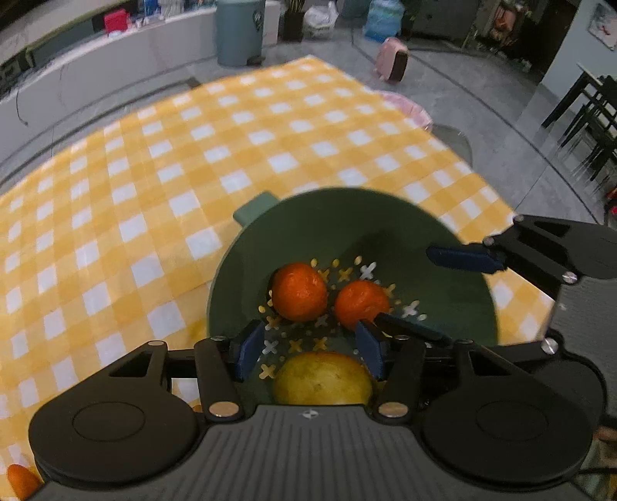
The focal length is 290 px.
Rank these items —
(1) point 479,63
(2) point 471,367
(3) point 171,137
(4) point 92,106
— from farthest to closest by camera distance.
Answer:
1. (1) point 479,63
2. (4) point 92,106
3. (3) point 171,137
4. (2) point 471,367

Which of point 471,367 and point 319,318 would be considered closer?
point 471,367

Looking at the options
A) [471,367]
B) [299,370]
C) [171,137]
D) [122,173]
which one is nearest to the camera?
[471,367]

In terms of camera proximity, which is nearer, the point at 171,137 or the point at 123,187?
the point at 123,187

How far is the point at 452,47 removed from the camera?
223.6cm

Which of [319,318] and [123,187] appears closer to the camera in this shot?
[319,318]

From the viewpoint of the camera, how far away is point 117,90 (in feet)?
3.51

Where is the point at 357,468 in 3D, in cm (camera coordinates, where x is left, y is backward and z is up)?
(-0.9, -4.2, -3.8)

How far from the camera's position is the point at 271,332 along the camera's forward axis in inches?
9.11

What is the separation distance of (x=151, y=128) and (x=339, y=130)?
271mm

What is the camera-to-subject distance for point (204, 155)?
32.1 cm

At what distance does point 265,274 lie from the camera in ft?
0.71

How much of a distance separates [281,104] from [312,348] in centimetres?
35.1

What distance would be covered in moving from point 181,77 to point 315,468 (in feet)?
5.30

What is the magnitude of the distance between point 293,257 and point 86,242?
22.9 centimetres

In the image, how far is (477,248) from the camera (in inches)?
6.06

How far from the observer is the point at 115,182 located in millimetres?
287

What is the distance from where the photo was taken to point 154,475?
36 mm

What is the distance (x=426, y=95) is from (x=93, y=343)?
1.73 metres

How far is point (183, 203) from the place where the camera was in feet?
0.93

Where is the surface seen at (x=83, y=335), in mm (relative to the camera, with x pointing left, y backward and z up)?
(211, -199, -73)

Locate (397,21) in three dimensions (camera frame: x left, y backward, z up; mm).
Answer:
(-670, -1584, 1814)
